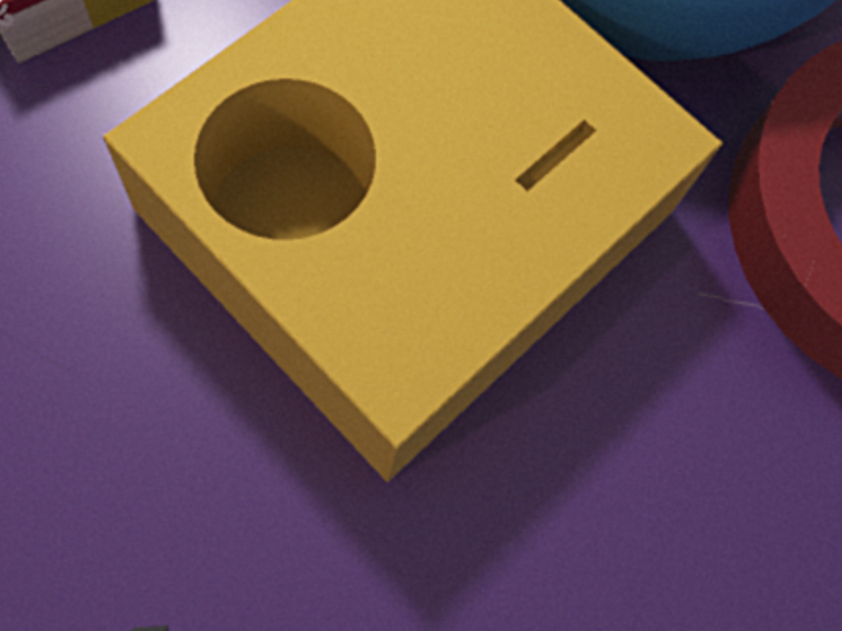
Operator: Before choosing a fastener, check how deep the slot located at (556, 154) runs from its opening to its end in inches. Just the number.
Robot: 0.2
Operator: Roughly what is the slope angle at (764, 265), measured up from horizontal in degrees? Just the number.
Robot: 90
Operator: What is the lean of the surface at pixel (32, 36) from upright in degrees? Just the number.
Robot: 0
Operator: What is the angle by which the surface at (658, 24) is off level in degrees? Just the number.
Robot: 83
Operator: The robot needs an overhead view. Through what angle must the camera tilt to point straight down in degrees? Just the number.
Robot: 19
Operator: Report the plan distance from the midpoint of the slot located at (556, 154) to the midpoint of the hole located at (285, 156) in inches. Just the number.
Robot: 2.7
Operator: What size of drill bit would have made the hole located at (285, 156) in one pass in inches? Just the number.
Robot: 1.8
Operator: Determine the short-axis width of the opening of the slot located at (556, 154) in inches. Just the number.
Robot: 0.2
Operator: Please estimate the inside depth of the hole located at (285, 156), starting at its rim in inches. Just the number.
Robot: 1.5
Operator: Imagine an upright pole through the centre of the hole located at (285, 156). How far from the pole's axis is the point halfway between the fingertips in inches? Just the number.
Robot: 4.9
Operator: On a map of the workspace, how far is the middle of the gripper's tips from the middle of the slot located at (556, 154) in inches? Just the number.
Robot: 4.9
